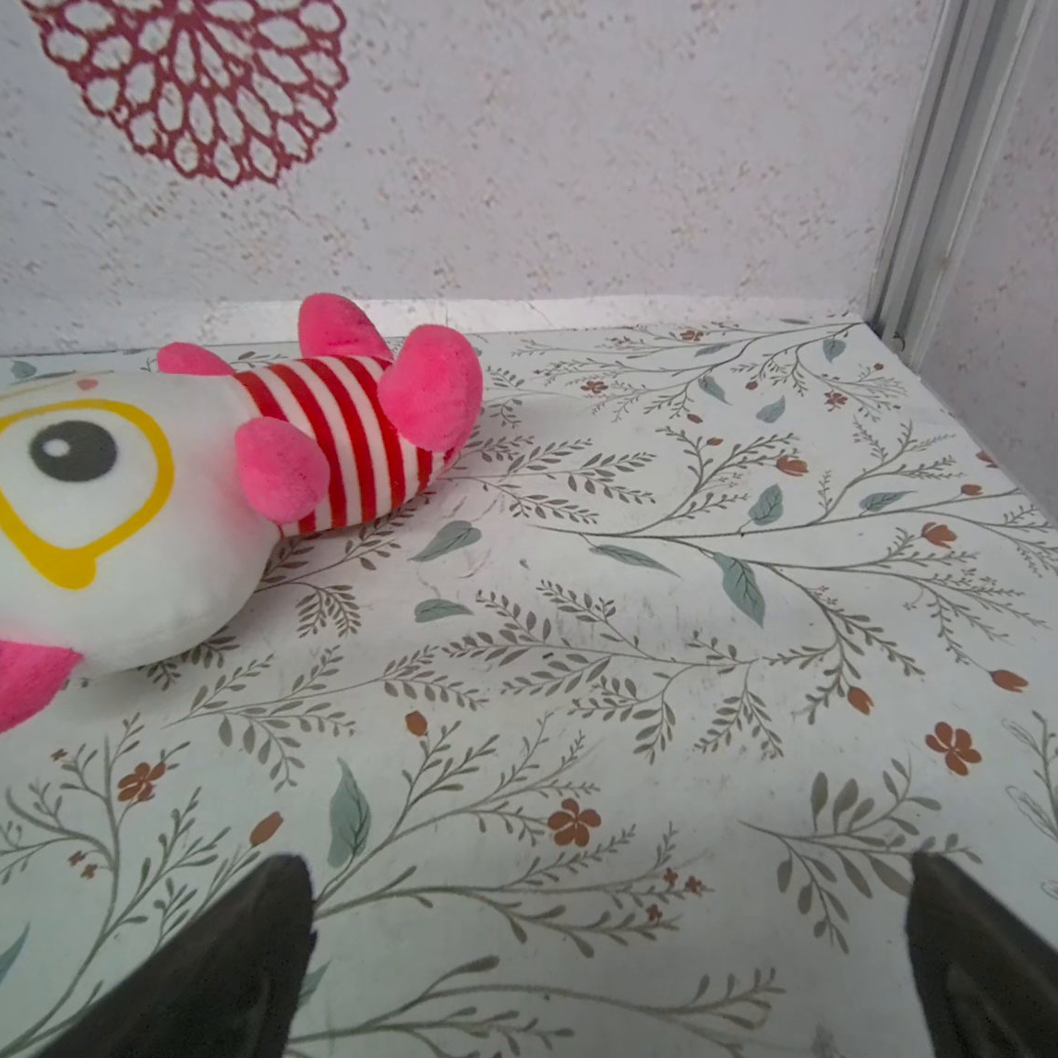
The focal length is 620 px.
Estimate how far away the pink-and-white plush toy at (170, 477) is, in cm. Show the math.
Actual span ≈ 8.4 cm
Edges: (121, 371), (234, 614)
Span in pixels = √((234 - 121)² + (614 - 371)²) = 268 px
Depth = focal length · actual span / span in pixels = 620 · 8.4 / 268 = 19.4 cm
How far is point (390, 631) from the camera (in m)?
0.239
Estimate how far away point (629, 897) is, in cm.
17.4
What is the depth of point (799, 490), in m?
0.302
